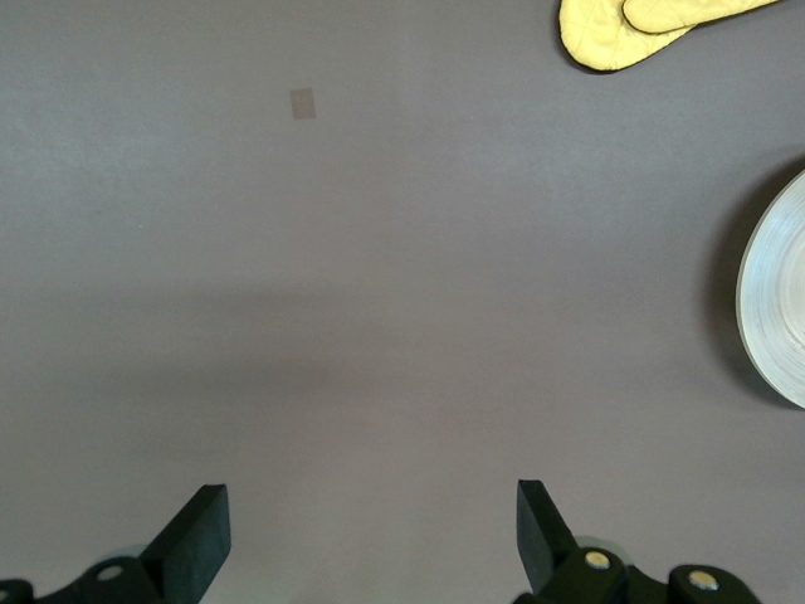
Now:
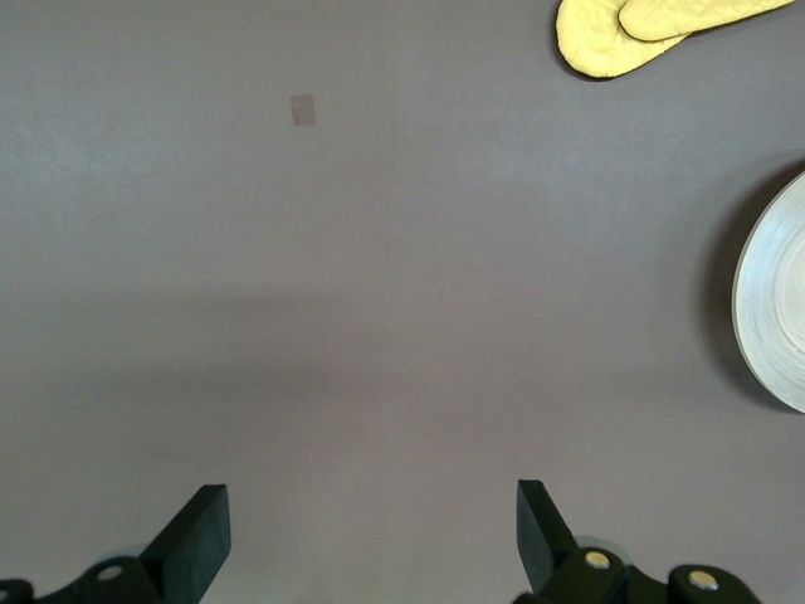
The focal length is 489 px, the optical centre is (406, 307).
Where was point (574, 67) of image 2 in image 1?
[577, 59]
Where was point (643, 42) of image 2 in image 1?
[647, 34]
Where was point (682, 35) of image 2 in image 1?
[687, 27]
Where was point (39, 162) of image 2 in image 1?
[36, 157]
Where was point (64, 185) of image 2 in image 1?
[62, 180]
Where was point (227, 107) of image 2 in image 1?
[225, 101]
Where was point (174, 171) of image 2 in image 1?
[172, 166]
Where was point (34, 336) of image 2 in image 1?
[33, 332]
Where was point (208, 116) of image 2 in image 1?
[206, 110]
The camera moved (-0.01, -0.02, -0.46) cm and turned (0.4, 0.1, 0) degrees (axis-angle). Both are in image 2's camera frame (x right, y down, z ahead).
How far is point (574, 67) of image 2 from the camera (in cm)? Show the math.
In image 1: (577, 59)
Lens distortion: small
Corrected for the turn = (577, 59) rotated by (-0.4, -0.1, 0) degrees = (575, 63)
Shift in y = 63 - 67 = -4 px, too small to triangulate
Depth by eye: about 49.0 cm
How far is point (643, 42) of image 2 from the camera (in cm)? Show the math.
In image 1: (647, 34)
Lens distortion: small
Corrected for the turn = (647, 34) rotated by (-0.4, -0.1, 0) degrees = (645, 39)
Shift in y = 39 - 42 = -3 px, too small to triangulate
Depth by eye: about 48.4 cm
